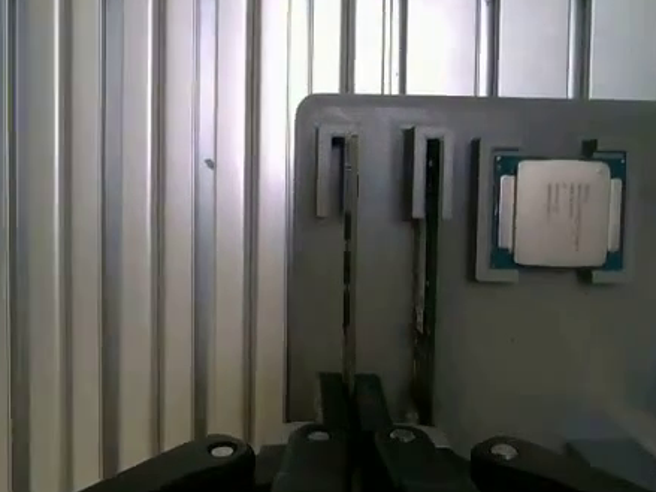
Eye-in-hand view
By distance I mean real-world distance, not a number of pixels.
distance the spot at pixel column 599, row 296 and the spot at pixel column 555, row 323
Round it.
2cm.

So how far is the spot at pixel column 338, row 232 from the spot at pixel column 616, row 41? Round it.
14cm.

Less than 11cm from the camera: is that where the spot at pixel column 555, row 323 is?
No.

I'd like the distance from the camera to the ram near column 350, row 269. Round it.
25cm.

